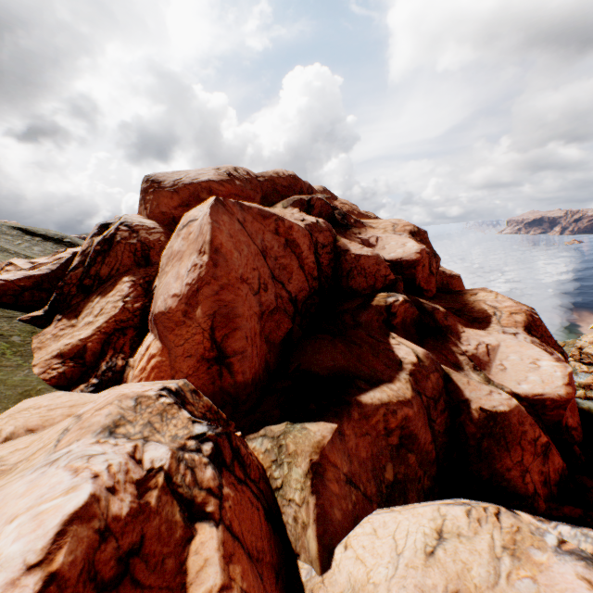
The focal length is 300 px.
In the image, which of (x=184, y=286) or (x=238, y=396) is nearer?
(x=238, y=396)

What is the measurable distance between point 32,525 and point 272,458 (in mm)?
8108

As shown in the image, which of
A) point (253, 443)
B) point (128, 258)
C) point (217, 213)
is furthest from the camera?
point (128, 258)

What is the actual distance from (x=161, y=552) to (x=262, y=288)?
1565 centimetres

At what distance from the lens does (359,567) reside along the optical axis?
302 inches

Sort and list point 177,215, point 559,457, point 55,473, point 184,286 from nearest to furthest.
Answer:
1. point 55,473
2. point 184,286
3. point 559,457
4. point 177,215

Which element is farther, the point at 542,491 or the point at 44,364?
the point at 44,364

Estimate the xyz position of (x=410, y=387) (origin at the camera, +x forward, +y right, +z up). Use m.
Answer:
(17.34, 6.69, -5.34)

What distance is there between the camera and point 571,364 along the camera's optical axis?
43.3 meters

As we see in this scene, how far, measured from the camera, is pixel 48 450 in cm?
799

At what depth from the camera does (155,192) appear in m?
29.7

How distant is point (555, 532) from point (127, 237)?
3139cm

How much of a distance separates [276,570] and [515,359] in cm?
2312

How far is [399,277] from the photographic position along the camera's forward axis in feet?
97.8

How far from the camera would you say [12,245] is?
5372cm

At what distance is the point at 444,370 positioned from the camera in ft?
68.0

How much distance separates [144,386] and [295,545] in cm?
737

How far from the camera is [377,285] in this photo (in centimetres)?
2753

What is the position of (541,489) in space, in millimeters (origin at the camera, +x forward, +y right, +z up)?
(18688, 15446, -12176)

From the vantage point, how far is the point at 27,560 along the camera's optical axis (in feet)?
13.5

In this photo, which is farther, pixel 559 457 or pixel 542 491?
pixel 559 457

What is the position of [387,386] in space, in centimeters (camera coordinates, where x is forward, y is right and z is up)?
(1656, 510, -505)

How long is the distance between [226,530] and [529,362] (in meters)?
24.8
